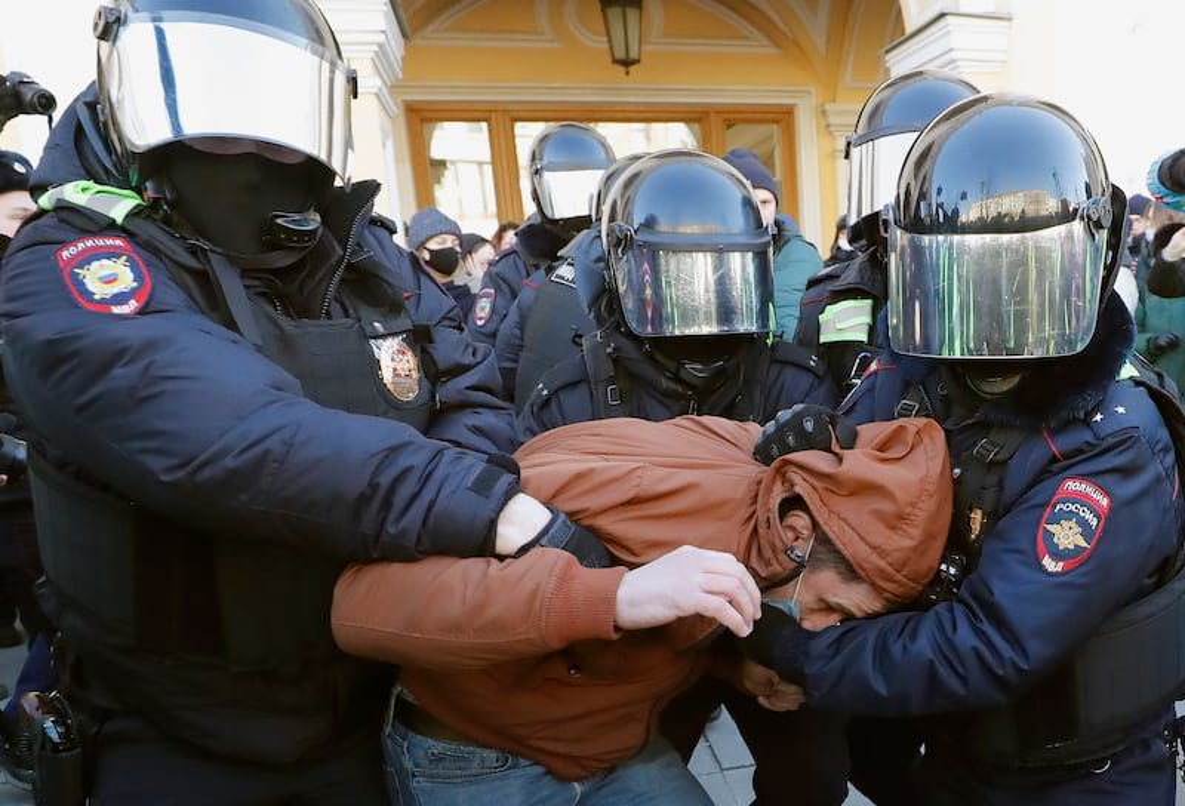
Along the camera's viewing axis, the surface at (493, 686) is 3.8 feet out.
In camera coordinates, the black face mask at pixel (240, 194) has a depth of 4.1 feet.
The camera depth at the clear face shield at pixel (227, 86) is 4.0 feet.
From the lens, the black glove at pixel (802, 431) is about 4.1 feet away.
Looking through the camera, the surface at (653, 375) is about 5.8 feet away.
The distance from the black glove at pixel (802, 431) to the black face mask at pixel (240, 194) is 2.3 feet.
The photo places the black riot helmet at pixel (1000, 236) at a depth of 4.2 feet.
